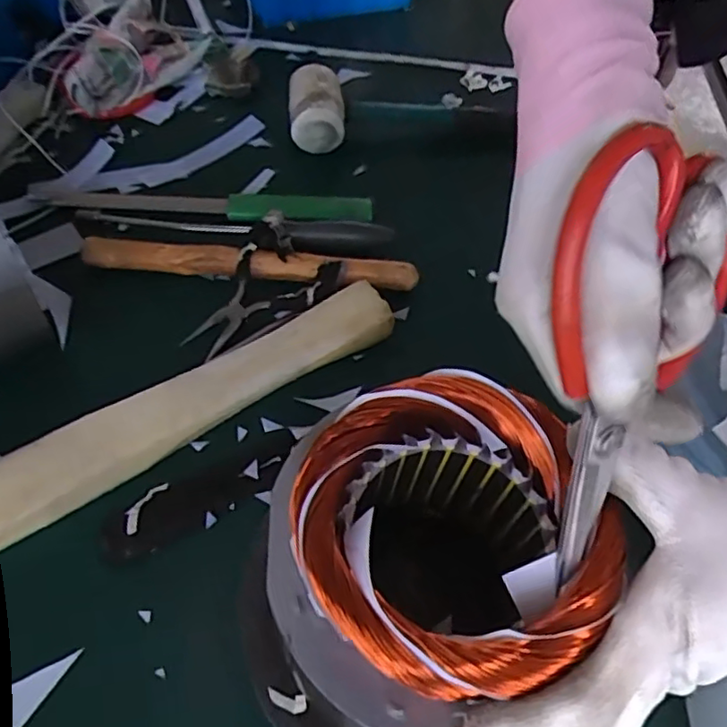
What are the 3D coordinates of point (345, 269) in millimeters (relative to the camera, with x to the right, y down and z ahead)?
(-14, -69, 461)

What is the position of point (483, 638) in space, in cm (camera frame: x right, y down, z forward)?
(4.1, 9.4, 21.2)

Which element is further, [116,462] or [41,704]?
[116,462]

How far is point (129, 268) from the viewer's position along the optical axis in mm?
457

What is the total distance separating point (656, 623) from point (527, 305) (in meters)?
0.117

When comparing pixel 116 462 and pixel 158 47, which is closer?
pixel 116 462

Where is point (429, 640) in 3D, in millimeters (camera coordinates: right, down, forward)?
(22, 94, 212)

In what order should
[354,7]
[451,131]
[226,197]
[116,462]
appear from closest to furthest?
[116,462] → [226,197] → [451,131] → [354,7]

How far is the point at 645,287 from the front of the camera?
0.624 feet

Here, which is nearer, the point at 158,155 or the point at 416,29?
the point at 158,155

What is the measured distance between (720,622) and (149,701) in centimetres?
26.8

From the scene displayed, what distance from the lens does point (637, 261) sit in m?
0.190

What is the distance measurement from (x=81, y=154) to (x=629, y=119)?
0.451 m

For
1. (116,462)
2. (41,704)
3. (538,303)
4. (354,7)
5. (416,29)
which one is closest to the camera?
(538,303)

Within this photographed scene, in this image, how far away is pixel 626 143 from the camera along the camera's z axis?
7.25 inches

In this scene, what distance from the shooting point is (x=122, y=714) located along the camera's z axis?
31.5cm

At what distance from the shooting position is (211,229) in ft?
1.570

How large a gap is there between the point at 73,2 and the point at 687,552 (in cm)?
61.0

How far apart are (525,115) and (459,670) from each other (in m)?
0.191

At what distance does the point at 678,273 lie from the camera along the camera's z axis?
8.05 inches

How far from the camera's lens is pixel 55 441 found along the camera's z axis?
0.356 m

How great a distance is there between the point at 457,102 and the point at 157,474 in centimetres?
46.0

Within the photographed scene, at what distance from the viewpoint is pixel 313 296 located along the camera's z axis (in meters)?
0.444
